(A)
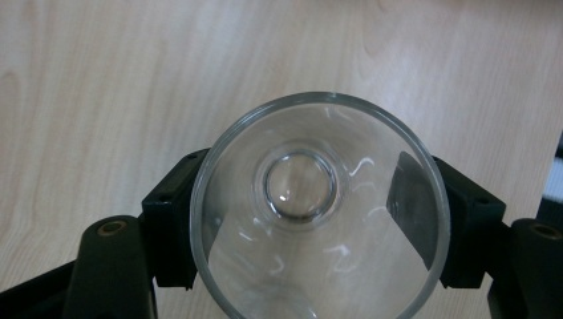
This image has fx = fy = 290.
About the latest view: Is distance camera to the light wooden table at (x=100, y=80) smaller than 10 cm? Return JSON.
{"result": false}

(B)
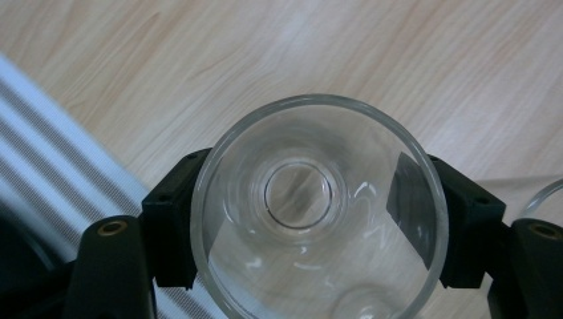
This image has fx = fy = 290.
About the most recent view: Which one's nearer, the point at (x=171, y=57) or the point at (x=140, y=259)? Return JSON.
{"result": "point at (x=140, y=259)"}

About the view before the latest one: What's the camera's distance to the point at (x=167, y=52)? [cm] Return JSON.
{"result_cm": 18.5}

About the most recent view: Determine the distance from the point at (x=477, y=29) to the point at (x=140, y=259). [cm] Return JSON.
{"result_cm": 26.2}

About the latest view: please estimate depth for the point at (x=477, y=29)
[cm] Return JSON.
{"result_cm": 21.3}

